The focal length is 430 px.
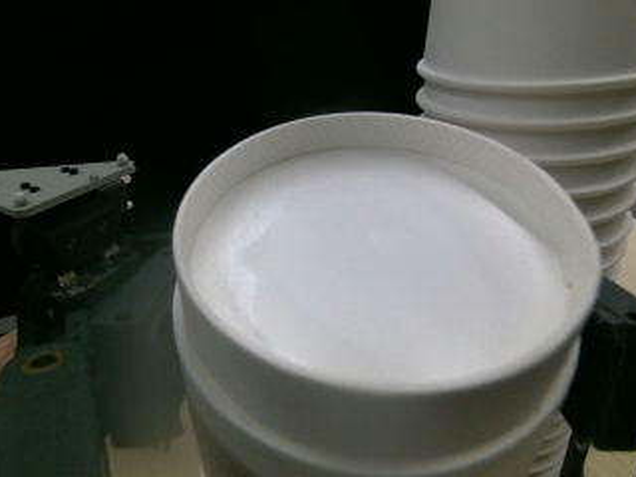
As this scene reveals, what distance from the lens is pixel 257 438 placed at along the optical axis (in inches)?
2.35

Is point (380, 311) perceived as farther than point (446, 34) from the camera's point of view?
No

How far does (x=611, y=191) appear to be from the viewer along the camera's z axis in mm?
148

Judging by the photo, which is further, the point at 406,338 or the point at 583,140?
the point at 583,140

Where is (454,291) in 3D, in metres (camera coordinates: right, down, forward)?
(0.022, 0.009, 0.070)

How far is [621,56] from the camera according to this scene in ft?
0.430

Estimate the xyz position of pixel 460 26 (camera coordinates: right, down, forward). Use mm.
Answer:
(49, -72, 147)

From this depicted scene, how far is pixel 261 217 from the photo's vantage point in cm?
8.2

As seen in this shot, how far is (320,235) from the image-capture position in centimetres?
7.9

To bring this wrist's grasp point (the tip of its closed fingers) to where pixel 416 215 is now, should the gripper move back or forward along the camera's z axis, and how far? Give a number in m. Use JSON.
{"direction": "back", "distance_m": 0.030}

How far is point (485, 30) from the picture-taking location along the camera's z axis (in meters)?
0.140

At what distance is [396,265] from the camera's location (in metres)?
0.074

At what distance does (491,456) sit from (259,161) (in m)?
0.066

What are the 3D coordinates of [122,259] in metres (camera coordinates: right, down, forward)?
(-0.111, 0.012, 0.245)

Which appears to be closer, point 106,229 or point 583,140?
point 583,140

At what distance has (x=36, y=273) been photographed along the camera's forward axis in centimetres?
22.4

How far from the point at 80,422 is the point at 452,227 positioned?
66 mm

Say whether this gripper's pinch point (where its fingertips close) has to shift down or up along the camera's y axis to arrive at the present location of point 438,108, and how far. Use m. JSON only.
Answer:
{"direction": "up", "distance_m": 0.055}

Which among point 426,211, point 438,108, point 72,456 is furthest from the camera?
point 438,108

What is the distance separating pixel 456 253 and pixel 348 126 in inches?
1.51

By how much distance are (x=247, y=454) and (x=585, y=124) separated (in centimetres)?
13.6

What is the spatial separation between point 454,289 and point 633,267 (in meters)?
0.455

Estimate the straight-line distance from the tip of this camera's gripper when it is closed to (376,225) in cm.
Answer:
3.3

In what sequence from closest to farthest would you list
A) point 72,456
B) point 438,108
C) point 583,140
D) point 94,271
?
point 72,456
point 583,140
point 438,108
point 94,271

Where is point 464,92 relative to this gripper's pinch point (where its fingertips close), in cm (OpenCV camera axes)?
(4.3, -5.8, 3.8)

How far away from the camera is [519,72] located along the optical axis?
5.42 inches

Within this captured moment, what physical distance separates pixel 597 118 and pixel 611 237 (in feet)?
0.168
